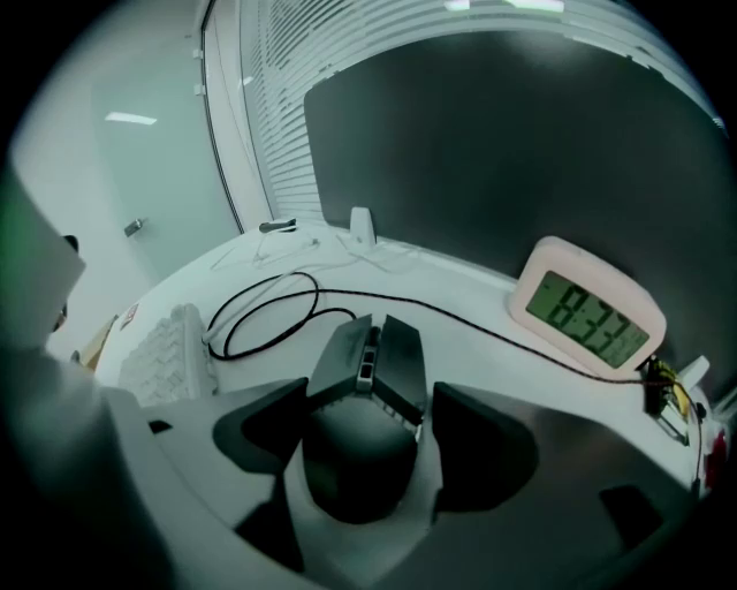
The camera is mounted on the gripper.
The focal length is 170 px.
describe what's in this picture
a fisheye view of a white desk with a gripper around a dark computer mouse, plus a digital clock, a white keyboard, a black cable and a big dark screen behind them.
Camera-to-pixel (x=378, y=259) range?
230 millimetres
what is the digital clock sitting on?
the white desk
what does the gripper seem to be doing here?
it seems to be picking up or moving the computer mouse on the desk.
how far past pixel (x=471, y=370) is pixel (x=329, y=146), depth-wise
99 millimetres
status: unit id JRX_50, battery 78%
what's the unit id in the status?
the unit id is JRX_50.
